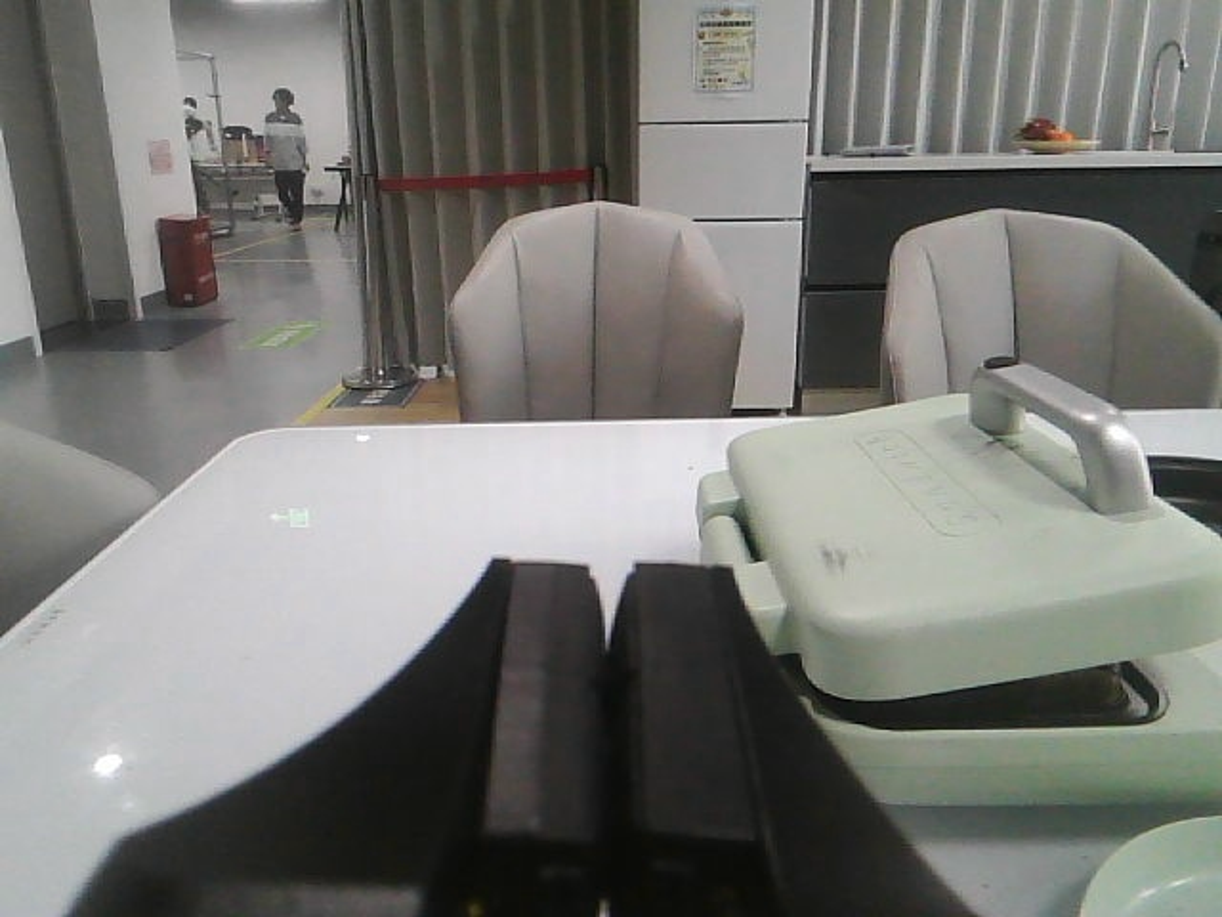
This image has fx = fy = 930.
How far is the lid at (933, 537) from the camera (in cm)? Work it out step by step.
Physical span ≈ 15.5 cm
Edge pixels: (771, 568), (1152, 496)
Span in the image = √((1152 - 771)² + (568 - 496)²) = 388 px
Distance from the camera = focal length · physical span / span in the image = 930 · 15.5 / 388 = 37.2 cm
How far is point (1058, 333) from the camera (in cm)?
138.0
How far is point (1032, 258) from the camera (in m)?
1.395
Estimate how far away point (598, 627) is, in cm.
10.2
